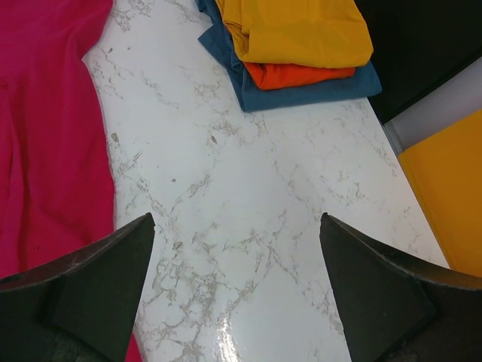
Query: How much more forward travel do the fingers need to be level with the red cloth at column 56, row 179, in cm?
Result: Roughly 13.7 centimeters.
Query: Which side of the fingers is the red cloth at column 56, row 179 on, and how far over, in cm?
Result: From here, 20.5 centimeters left.
